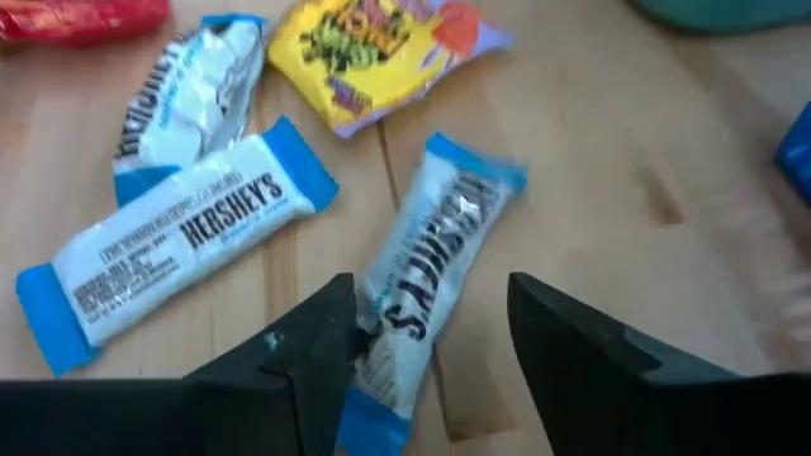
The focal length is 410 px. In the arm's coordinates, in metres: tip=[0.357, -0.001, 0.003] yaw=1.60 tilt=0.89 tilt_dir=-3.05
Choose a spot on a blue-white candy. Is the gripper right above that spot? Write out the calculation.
Blue-white candy: pixel (442, 247)
Where the gripper would land: (444, 297)
Offset right in the image ~ 0.000 m
Offset up in the image ~ 0.013 m
Image right, in the arm's axes = (cos(yaw), sin(yaw)) = (cos(1.60), sin(1.60)) = (-0.029, 1.000)
Image up, in the arm's axes = (-sin(yaw), cos(yaw)) = (-1.000, -0.029)
Move = offset right * image right + offset up * image up = 0.000 * (-0.029, 1.000) + 0.013 * (-1.000, -0.029) = (-0.013, 0.000) m
Goal = tip + move = (0.357, -0.001) + (-0.013, 0.000) = (0.344, -0.001) m
Length of the move = sqrt((-0.013)**2 + 0.000**2) = 0.013 m
Lined up (within 0.02 m)? 0.013 < 0.02, so yes
